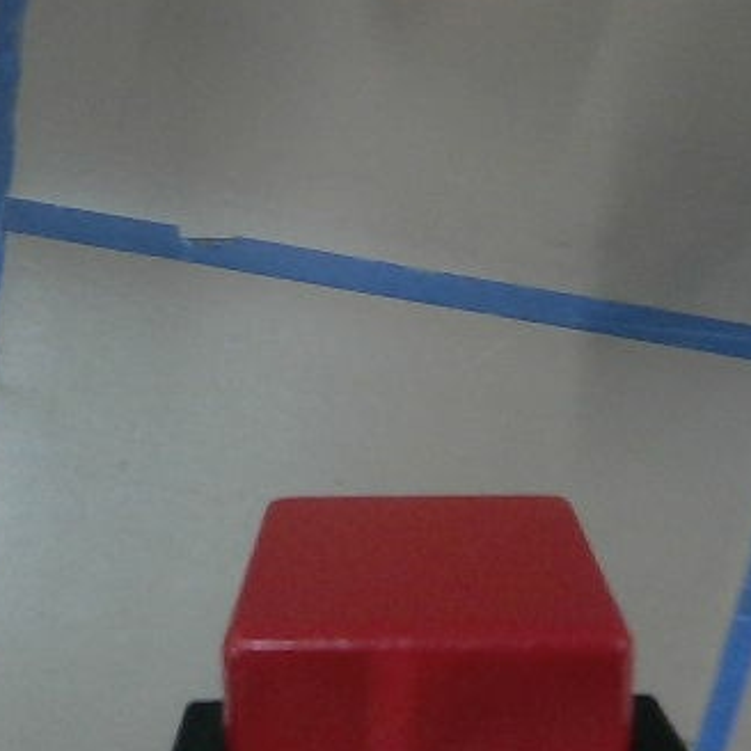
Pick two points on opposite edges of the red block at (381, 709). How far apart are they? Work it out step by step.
True size ≈ 4.9 cm
Opposite edges: (227, 709), (628, 709)
Size in the image = 628 − 227 = 401 px
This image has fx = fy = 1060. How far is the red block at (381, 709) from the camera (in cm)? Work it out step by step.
Distance = focal length × true size ÷ size in the image = 1060 × 4.9 ÷ 401 = 13.0 cm
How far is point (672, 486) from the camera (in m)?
0.31
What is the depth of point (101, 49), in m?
0.29
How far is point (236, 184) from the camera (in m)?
0.30
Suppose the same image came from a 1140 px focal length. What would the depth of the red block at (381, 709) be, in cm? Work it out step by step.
Distance = focal length × true size ÷ size in the image = 1140 × 4.9 ÷ 401 = 13.9 cm
